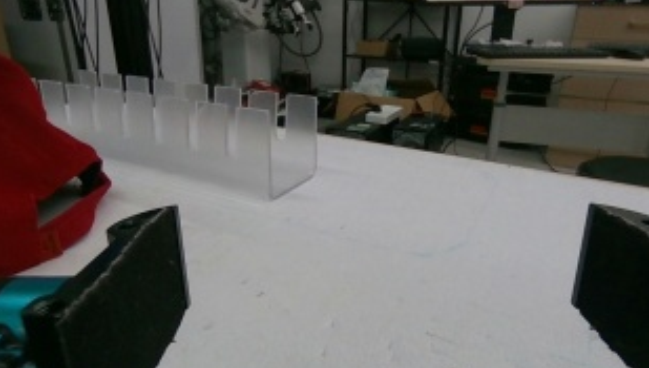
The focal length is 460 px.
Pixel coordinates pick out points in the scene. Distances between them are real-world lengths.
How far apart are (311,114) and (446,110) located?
8.333 feet

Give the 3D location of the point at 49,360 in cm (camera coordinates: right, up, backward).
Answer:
(-3.8, -2.4, -6.2)

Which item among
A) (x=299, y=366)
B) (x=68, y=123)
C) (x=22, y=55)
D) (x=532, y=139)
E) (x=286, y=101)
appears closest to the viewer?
(x=299, y=366)

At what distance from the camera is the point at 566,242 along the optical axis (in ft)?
0.922

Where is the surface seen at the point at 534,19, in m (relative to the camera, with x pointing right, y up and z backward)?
(1.248, 0.971, -2.734)

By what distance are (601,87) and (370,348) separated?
2.458m

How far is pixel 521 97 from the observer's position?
2445 millimetres

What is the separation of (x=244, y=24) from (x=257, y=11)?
0.113 metres

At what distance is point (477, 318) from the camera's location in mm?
209

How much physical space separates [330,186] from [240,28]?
2.723 meters

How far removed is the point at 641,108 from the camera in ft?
6.879

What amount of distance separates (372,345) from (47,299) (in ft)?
0.490

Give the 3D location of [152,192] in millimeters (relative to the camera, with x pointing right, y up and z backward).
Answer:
(-131, -7, -351)

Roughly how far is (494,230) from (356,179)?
0.409 ft

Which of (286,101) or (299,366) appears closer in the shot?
(299,366)

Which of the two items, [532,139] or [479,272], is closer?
[479,272]

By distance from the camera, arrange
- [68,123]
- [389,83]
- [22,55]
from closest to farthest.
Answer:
[68,123] → [22,55] → [389,83]

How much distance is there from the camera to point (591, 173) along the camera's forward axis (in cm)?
108.3

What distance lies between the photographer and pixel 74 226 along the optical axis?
0.273m

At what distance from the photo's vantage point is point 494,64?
137.1 centimetres

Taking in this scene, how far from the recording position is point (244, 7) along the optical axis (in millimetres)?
2778

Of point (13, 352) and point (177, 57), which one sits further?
point (177, 57)

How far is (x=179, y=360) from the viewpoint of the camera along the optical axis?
183 millimetres
